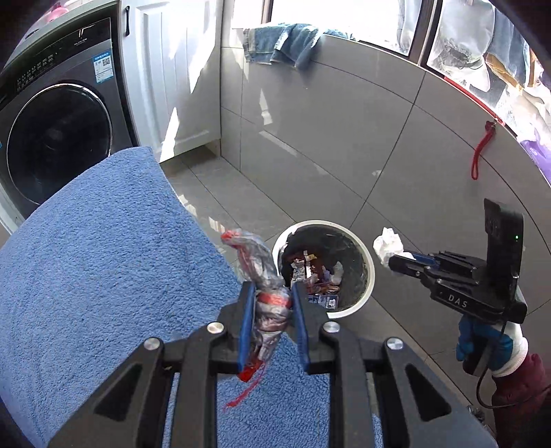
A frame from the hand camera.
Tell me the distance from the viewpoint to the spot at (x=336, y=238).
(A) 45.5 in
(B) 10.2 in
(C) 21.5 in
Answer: (C) 21.5 in
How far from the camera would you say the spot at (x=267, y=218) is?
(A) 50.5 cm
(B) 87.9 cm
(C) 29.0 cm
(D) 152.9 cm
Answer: (B) 87.9 cm
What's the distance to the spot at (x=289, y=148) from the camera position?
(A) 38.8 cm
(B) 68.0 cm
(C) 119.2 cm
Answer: (B) 68.0 cm
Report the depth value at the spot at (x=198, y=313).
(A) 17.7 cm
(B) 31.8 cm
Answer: (A) 17.7 cm
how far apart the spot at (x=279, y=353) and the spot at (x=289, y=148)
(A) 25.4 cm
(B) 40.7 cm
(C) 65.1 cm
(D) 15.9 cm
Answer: (C) 65.1 cm
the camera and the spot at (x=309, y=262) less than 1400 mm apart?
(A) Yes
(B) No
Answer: (A) Yes
